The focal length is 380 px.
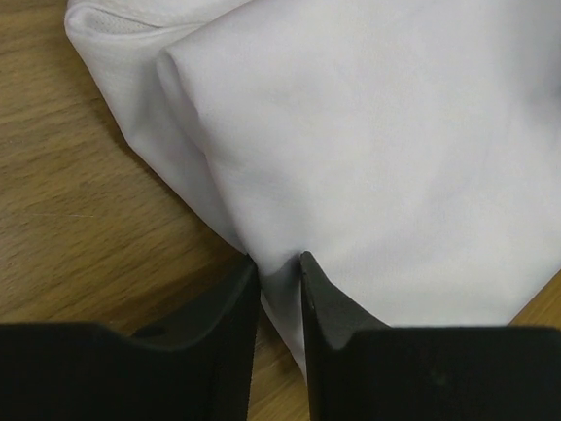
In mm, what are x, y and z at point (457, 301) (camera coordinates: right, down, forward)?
(80, 41, 168)

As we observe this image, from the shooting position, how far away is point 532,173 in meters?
0.184

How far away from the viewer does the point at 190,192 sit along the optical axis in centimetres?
13.5

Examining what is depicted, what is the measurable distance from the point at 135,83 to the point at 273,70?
4.4 cm

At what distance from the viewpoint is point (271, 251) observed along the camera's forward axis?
133 mm

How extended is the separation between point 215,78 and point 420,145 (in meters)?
0.089

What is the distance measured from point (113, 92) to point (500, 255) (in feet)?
0.571

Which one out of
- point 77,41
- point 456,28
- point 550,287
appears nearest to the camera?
point 77,41

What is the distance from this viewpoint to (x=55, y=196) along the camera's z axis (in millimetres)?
119

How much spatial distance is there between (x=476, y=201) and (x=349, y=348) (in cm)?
16.4

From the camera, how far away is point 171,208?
0.137 m

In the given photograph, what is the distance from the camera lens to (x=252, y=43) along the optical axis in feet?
0.398

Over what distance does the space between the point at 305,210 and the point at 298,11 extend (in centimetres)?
6.9

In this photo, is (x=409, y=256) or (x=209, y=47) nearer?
(x=209, y=47)

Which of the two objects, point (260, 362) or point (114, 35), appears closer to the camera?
point (114, 35)

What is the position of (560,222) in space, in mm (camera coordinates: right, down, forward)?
(144, 6, 189)

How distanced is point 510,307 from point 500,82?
110mm

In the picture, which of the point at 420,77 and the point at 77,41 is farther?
the point at 420,77

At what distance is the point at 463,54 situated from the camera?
0.547 ft

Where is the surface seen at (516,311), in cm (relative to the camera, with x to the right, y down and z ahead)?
(12.0, 5.1, 18.7)

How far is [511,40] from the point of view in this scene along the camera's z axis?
179 millimetres

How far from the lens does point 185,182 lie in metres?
0.133

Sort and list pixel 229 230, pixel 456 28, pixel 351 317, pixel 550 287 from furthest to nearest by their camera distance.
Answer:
pixel 550 287, pixel 456 28, pixel 229 230, pixel 351 317
